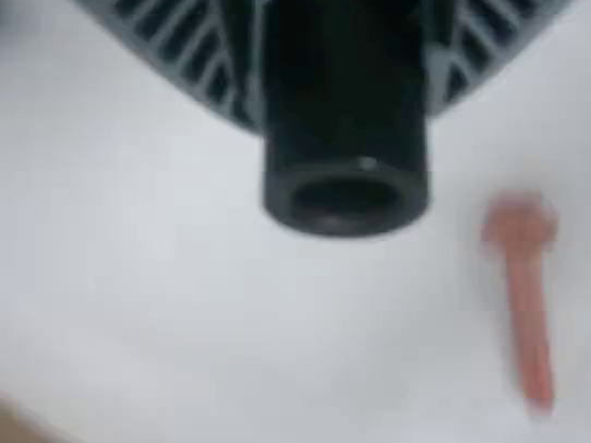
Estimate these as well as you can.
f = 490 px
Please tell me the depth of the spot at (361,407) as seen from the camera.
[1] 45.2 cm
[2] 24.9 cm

[2]

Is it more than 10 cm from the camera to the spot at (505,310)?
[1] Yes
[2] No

[1]

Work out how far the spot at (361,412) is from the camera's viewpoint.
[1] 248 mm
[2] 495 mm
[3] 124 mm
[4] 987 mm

[1]

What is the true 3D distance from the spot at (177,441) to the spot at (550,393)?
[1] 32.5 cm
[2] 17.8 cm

[2]

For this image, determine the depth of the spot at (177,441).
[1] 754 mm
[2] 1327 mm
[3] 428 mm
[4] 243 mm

[4]

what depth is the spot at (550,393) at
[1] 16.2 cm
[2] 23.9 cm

[2]

